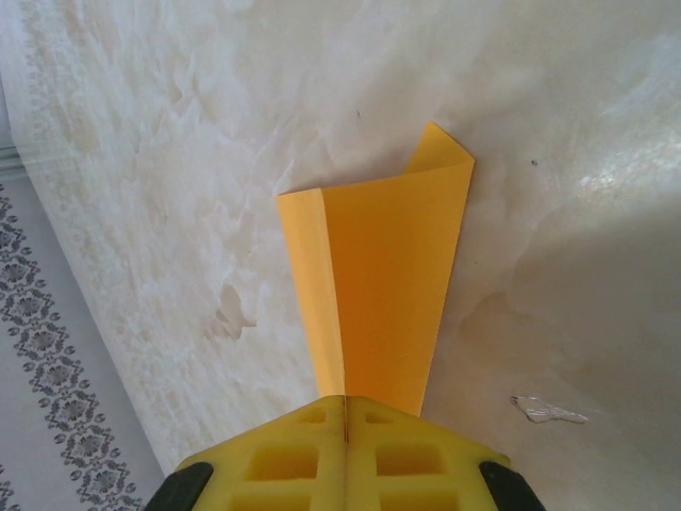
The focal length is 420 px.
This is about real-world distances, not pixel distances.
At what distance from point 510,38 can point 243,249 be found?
13.9 centimetres

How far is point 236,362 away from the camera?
0.24 meters

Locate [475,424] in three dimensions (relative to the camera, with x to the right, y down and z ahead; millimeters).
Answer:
(38, 47, 118)

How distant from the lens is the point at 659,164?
0.07m

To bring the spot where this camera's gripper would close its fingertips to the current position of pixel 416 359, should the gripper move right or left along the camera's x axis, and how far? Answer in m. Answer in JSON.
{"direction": "right", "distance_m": 0.019}

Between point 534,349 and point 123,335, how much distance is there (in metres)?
0.50

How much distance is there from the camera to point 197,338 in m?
0.28

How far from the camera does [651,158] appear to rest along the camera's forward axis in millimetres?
69

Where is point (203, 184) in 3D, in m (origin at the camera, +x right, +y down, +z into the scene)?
(-0.064, -0.035, 0.197)

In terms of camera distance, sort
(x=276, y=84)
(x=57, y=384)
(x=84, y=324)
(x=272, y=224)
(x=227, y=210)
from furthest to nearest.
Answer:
(x=84, y=324) → (x=57, y=384) → (x=227, y=210) → (x=272, y=224) → (x=276, y=84)

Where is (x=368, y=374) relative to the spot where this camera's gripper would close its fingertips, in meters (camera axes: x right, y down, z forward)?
(0.007, -0.005, 0.017)

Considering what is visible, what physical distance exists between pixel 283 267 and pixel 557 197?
0.11 metres

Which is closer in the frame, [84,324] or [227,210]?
[227,210]

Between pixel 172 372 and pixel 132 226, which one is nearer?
pixel 132 226

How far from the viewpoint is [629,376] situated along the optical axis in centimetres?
8.2

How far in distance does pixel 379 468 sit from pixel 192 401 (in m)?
0.32

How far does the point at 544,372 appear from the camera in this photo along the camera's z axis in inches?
3.79

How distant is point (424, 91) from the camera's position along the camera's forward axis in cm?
9.6

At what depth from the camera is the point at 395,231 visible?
0.315 ft

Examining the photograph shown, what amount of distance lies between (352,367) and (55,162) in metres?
0.48

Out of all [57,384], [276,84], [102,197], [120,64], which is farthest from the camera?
[57,384]

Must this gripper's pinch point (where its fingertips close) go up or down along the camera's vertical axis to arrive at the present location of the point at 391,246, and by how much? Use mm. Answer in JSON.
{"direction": "up", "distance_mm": 38}

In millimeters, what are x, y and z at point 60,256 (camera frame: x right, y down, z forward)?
(-468, -7, 692)

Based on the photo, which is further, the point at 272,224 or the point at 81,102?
the point at 81,102

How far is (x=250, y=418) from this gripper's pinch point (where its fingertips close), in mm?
181

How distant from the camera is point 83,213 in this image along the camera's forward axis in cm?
43.1

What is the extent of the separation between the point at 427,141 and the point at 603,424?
0.243 feet
